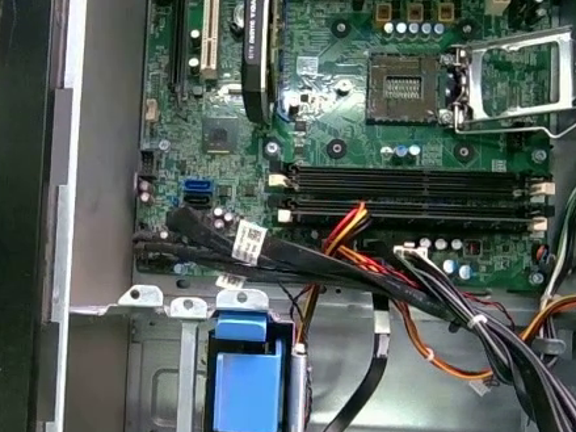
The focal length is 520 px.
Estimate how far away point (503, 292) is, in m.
0.310
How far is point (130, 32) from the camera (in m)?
0.295
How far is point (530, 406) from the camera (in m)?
0.226
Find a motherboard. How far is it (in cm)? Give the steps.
Pixel: (302, 84)
Opposite edges: (142, 123), (534, 128)
Size in the image = √((534 - 142)² + (128 - 123)²) = 392 px
Physical size ≈ 22.7 cm
Depth = focal length × physical size / size in the image = 520 × 22.7 / 392 = 30.1 cm
